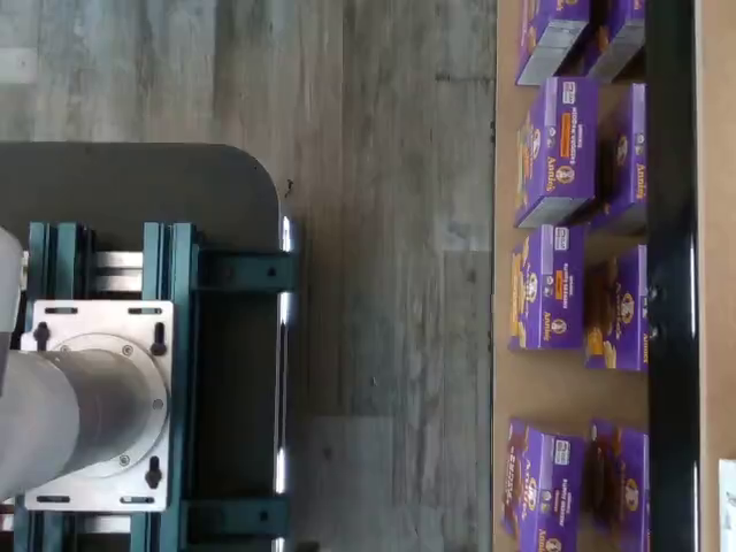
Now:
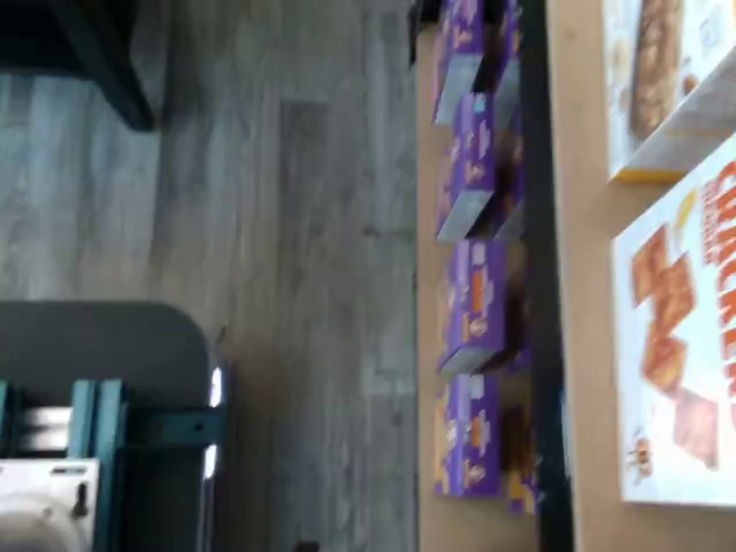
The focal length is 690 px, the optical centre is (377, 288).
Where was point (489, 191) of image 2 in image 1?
[582, 22]
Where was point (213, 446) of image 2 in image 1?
[287, 292]
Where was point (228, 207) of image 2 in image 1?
[291, 51]
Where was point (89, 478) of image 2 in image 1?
[165, 319]
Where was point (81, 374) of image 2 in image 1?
[150, 218]
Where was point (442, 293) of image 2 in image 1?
[524, 140]
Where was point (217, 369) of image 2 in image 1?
[287, 219]
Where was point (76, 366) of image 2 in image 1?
[145, 211]
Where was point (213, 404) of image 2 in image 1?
[285, 249]
